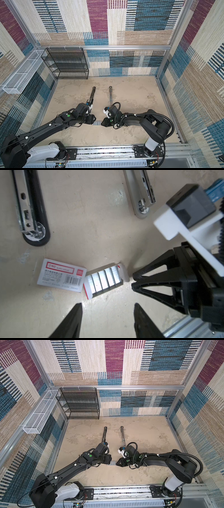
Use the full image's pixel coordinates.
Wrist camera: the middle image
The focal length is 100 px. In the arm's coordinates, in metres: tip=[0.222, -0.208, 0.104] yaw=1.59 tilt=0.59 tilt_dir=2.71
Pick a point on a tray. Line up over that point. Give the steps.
Tray: pixel (88, 289)
Spot straight below the gripper: (92, 285)
Offset right in the picture ≈ -0.008 m
Offset up in the picture ≈ -0.006 m
Picture right, in the arm's axes = (cos(yaw), sin(yaw)) = (cos(1.59), sin(1.59)) = (-0.019, 1.000)
Picture up, in the arm's axes = (-sin(yaw), cos(yaw)) = (-1.000, -0.019)
Move = offset right * picture right + offset up * picture up = -0.008 * (-0.019, 1.000) + (-0.006) * (-1.000, -0.019) = (0.006, -0.008) m
Target = tip + move = (0.222, -0.208) + (0.006, -0.008) = (0.228, -0.216) m
Distance to move = sqrt(0.006^2 + (-0.008)^2) = 0.010 m
Lined up before moving (within 0.02 m)? 0.010 < 0.02, so yes
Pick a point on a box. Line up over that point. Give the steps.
Box: pixel (61, 275)
Spot straight below the gripper: (92, 285)
Offset right in the picture ≈ -0.052 m
Offset up in the picture ≈ 0.022 m
Picture right, in the arm's axes = (cos(yaw), sin(yaw)) = (cos(1.59), sin(1.59)) = (-0.019, 1.000)
Picture up, in the arm's axes = (-sin(yaw), cos(yaw)) = (-1.000, -0.019)
Move = offset right * picture right + offset up * picture up = -0.052 * (-0.019, 1.000) + 0.022 * (-1.000, -0.019) = (-0.021, -0.052) m
Target = tip + move = (0.222, -0.208) + (-0.021, -0.052) = (0.201, -0.260) m
Distance to move = sqrt((-0.021)^2 + (-0.052)^2) = 0.056 m
Lined up before moving (within 0.02 m)? 0.056 >= 0.02, so no
